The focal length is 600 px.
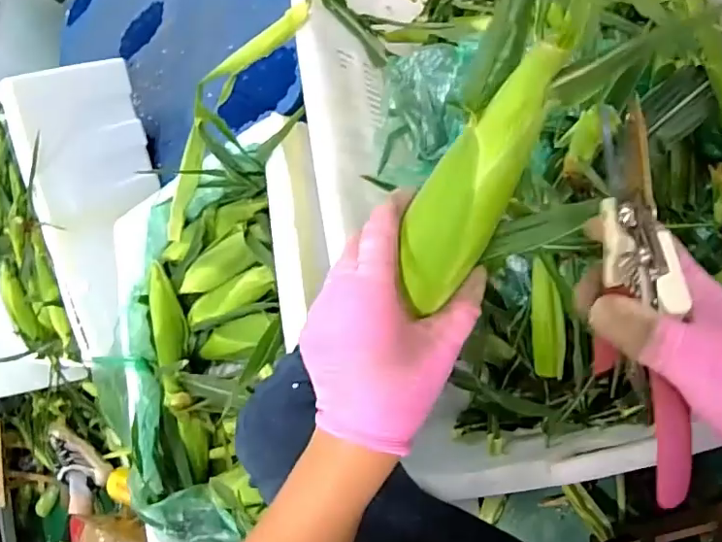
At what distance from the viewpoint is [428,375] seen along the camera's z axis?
33.7cm

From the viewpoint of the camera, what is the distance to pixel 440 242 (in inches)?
13.05

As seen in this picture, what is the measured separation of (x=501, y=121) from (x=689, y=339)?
0.146 meters

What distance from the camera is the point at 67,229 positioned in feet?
3.490

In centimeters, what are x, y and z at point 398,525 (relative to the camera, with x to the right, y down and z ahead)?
(3.0, 21.0, 45.8)

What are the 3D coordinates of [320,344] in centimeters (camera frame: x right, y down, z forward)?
(-2.4, 4.4, 35.7)

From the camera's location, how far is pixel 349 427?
342 mm

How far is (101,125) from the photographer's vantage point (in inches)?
44.26

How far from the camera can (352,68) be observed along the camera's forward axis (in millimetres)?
722

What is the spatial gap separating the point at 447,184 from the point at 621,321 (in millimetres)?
122

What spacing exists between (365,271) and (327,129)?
356 mm

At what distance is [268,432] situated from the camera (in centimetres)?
52.9

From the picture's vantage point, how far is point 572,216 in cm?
34.7

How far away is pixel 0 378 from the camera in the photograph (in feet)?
4.504

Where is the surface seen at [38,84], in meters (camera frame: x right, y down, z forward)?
(-0.620, -0.340, 0.979)
